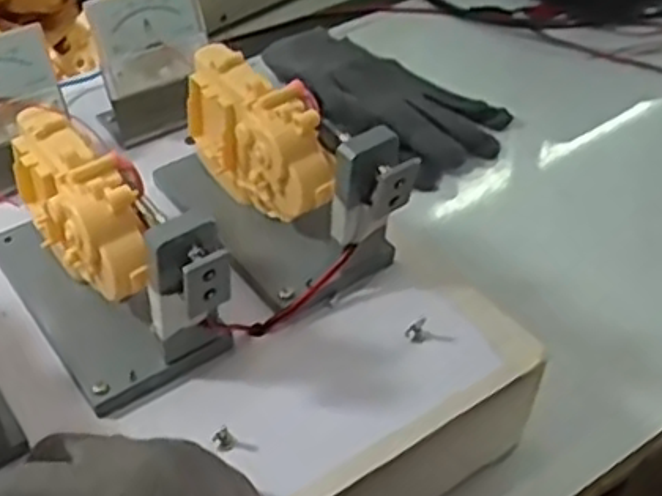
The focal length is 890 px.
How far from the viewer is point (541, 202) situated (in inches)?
28.61

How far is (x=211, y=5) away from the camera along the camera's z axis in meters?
0.709

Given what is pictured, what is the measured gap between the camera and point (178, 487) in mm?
290

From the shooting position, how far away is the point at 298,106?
0.402 m

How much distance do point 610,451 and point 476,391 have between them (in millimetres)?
132

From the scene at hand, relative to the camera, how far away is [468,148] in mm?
618

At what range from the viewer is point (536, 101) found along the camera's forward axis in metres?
0.745

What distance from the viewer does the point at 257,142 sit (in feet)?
1.316

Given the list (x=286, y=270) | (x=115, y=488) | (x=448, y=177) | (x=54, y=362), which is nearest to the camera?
(x=115, y=488)

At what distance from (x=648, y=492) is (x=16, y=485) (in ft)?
3.547

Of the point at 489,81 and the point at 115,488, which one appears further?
the point at 489,81

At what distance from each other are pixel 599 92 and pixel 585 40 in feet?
0.180

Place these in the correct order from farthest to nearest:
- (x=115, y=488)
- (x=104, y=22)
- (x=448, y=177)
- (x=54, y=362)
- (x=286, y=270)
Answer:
(x=448, y=177) > (x=104, y=22) > (x=286, y=270) > (x=54, y=362) > (x=115, y=488)

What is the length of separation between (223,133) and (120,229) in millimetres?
102

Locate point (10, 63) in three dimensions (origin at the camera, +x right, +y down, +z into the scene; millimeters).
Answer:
(-167, -96, 447)

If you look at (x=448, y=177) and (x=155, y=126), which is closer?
(x=155, y=126)

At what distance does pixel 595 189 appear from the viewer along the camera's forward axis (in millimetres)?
713

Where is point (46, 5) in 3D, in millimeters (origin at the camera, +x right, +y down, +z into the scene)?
(-213, -182, 644)

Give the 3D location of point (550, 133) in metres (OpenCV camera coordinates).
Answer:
(0.181, -0.096, 0.757)

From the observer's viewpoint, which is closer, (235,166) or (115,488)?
(115,488)

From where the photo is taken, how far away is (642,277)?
83.4 centimetres

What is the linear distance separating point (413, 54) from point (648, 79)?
18.7cm

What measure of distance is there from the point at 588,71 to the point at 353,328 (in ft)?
1.308
